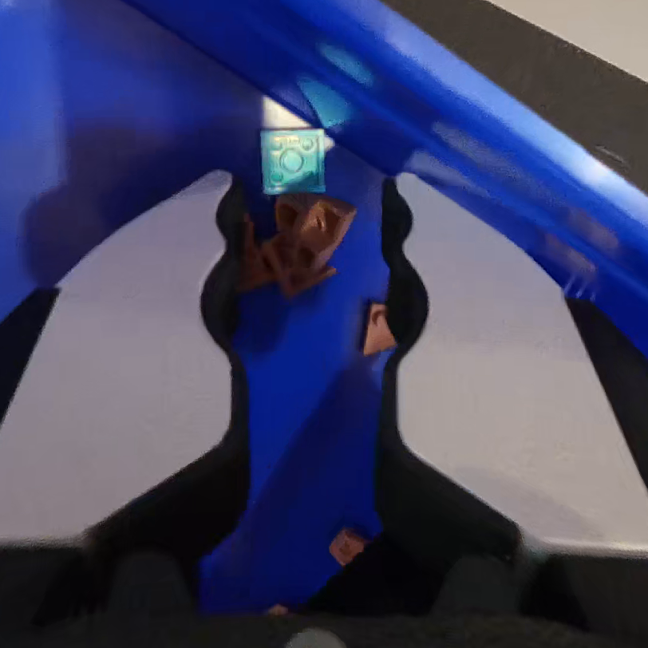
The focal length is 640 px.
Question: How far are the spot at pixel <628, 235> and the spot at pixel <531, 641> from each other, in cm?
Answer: about 4.7 centimeters

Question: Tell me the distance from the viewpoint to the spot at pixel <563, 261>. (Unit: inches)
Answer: about 5.0 inches

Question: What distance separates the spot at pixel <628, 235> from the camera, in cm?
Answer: about 7.8 centimeters

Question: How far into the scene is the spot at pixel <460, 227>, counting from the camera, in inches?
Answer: about 4.3 inches

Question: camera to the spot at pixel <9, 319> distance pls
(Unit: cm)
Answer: about 8.8 centimeters

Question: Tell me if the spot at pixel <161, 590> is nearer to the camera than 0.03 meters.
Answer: no

